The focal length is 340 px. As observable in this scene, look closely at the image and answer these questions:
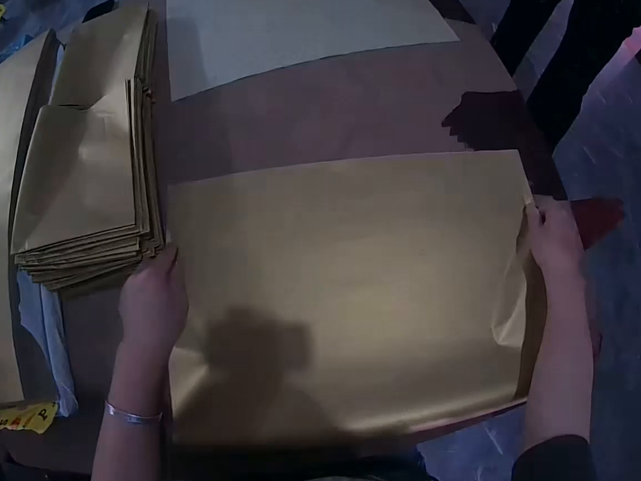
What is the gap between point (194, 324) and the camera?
0.37m

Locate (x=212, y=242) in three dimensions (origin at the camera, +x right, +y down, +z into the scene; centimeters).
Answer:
(-12.8, 0.1, 39.5)

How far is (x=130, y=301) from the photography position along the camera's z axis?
31.8 centimetres

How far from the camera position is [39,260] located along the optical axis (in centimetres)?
31.4

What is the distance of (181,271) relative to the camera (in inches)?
15.28

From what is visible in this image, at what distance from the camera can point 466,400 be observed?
339 mm

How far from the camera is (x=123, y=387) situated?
0.28 m

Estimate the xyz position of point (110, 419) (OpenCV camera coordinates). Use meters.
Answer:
(-0.214, 0.181, 0.266)

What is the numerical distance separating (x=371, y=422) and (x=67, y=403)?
0.39m

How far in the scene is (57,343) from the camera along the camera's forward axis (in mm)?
336

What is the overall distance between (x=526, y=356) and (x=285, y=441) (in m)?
0.30

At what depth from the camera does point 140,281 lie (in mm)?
325

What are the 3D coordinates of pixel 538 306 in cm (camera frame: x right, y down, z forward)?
(26.8, 7.6, 35.2)

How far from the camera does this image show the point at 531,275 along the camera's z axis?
14.61 inches
